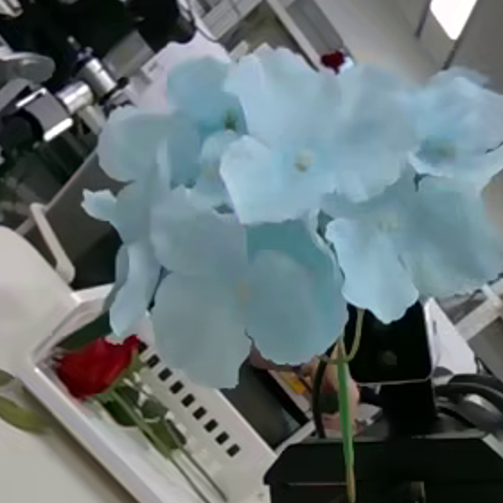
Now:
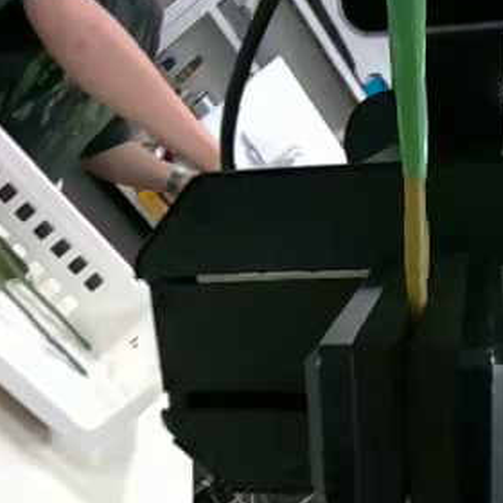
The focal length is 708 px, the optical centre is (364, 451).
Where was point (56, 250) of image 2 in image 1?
[208, 427]
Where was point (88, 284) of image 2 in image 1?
[229, 452]
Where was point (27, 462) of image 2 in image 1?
out of view
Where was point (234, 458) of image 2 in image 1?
out of view
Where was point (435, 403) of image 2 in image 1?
out of view
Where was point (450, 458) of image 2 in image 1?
out of view
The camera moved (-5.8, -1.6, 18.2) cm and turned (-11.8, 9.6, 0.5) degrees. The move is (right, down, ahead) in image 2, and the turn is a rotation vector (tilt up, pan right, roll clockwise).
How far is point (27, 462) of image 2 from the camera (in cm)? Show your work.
Match in image 1: out of view, so can't triangulate
Depth ≈ 59.0 cm
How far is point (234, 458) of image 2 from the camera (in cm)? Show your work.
Match in image 1: out of view, so can't triangulate
Depth ≈ 14.9 cm
